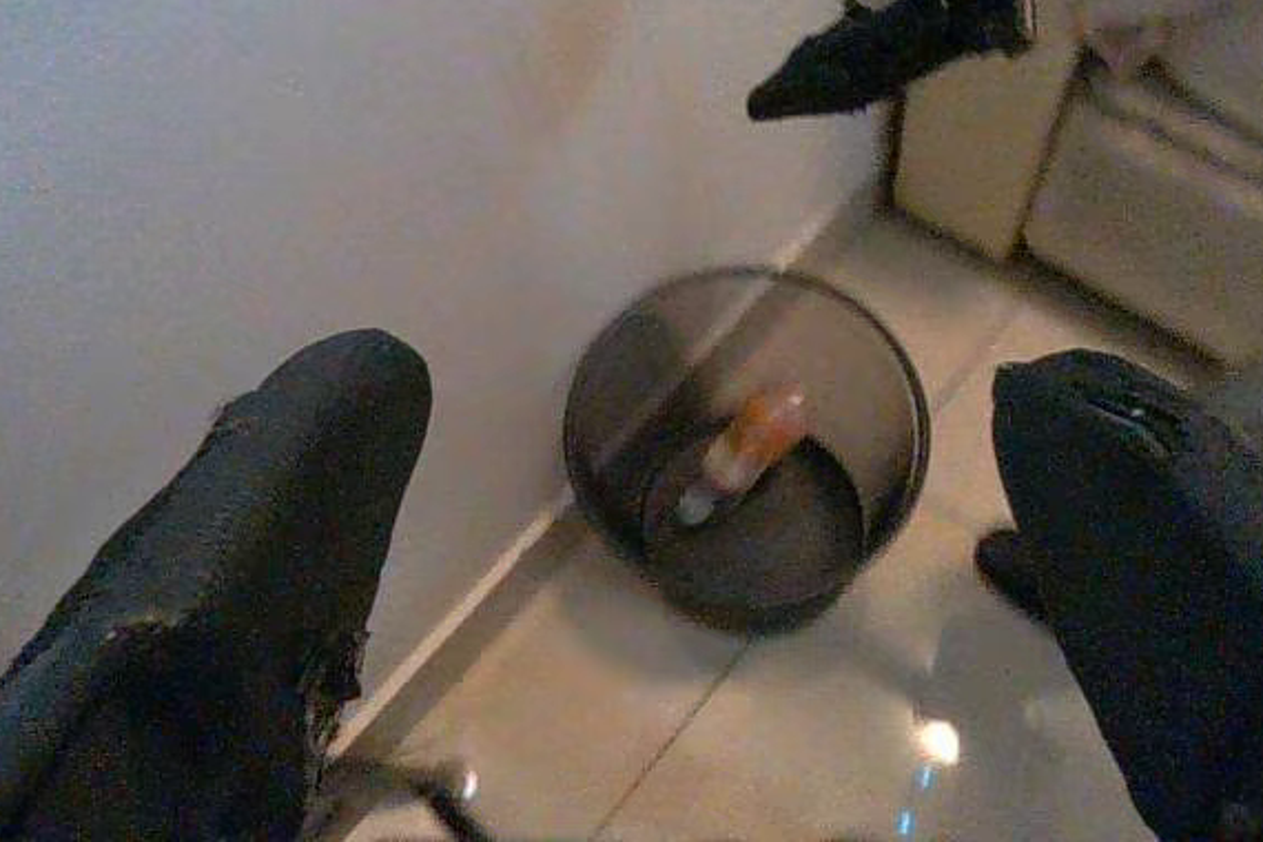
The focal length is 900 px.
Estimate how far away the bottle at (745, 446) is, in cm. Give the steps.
True size ≈ 16.3 cm
Endpoints: (676, 516), (801, 391)
Size in pixels = sqrt((801 - 676)^2 + (516 - 391)^2) = 177 px
Depth = focal length * true size / size in pixels = 900 * 16.3 / 177 = 82.9 cm
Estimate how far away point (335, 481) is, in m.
0.077
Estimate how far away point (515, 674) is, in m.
0.821
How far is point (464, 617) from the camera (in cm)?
74.2
